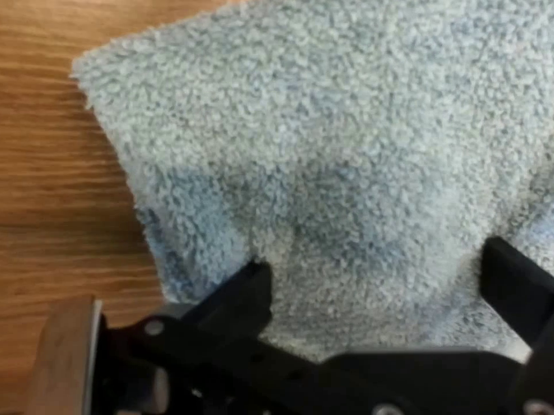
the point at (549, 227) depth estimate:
5.5 inches
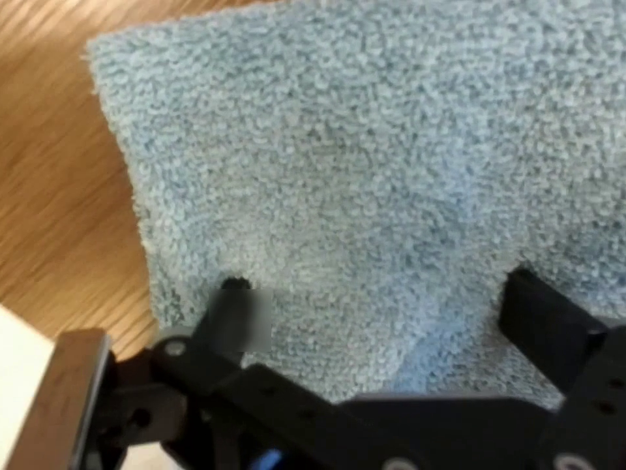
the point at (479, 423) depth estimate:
3.3 inches
